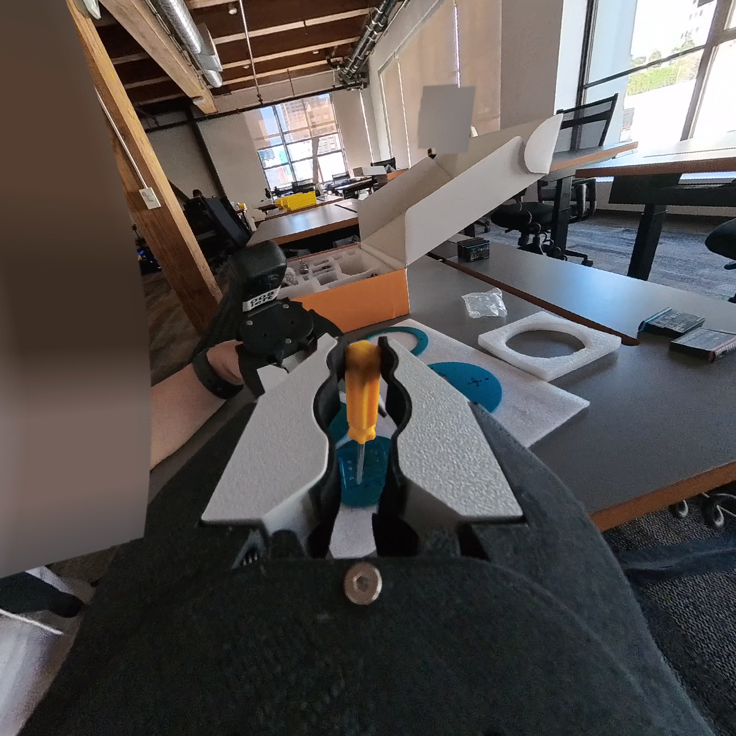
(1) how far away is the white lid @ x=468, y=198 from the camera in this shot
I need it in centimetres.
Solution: 51cm
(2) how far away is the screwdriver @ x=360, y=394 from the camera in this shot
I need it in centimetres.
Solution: 15cm
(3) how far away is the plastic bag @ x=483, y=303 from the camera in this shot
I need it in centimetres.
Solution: 52cm
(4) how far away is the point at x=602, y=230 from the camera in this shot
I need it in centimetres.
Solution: 289cm
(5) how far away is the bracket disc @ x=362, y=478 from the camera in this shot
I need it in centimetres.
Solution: 28cm
